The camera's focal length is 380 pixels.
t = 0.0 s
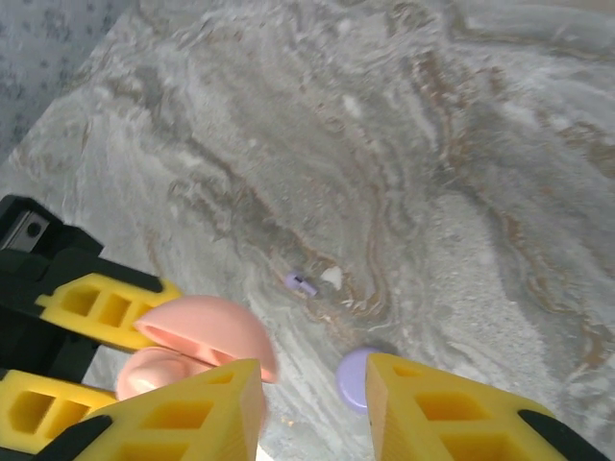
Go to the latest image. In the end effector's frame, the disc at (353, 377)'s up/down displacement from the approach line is 153 mm down.
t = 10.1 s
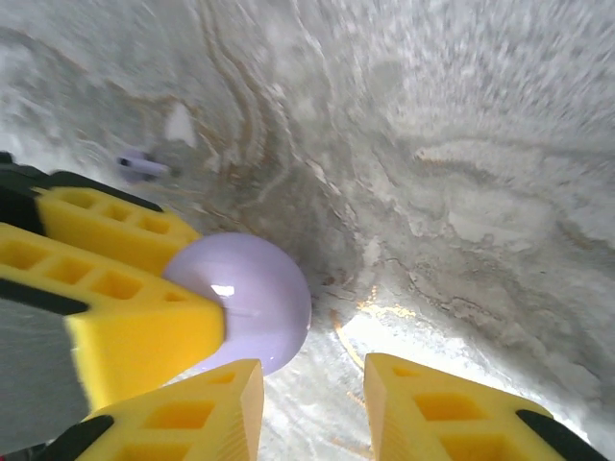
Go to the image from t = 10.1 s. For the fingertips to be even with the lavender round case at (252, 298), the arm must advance 20 mm.
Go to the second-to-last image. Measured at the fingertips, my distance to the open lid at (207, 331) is 36 mm.
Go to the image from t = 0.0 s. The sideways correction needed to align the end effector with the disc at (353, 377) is 32 mm to the right.
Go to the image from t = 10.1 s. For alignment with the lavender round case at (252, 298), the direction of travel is left.
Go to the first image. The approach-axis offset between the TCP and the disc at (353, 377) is 138 mm.
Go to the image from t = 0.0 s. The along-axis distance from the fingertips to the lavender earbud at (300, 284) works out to 210 mm.
